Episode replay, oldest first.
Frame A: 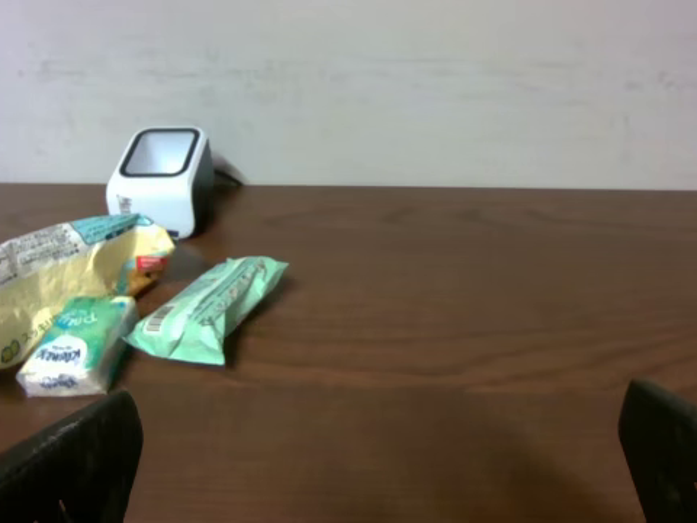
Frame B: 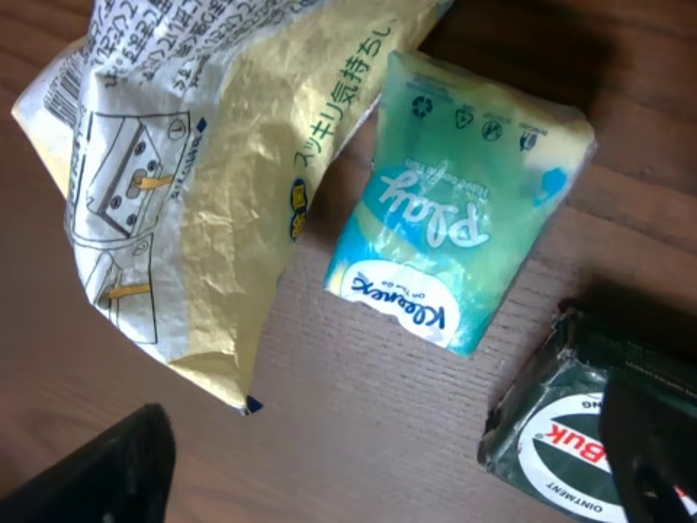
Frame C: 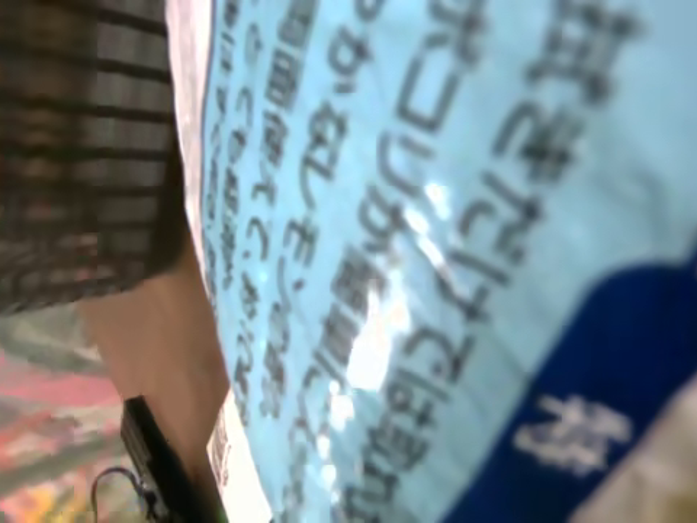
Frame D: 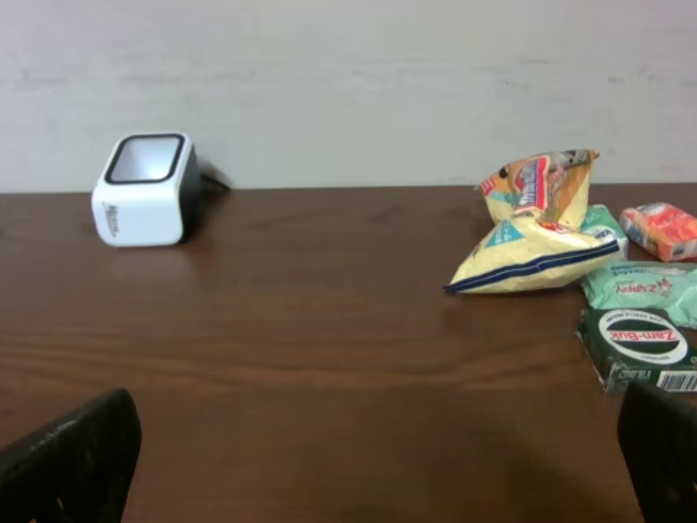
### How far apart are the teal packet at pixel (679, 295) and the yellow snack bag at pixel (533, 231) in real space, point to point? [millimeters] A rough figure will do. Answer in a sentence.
I'd say 125 millimetres.

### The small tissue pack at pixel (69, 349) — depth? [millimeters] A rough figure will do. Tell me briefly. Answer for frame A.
315 millimetres.

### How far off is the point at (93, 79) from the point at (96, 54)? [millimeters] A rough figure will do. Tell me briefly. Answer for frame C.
Estimated: 19 millimetres.

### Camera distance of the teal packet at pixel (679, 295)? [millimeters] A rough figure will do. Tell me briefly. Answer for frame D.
Looks like 354 millimetres.

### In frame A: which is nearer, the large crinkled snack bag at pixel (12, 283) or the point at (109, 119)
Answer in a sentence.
The large crinkled snack bag at pixel (12, 283) is nearer.

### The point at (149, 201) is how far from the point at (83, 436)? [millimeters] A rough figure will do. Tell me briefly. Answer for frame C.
About 887 millimetres apart.

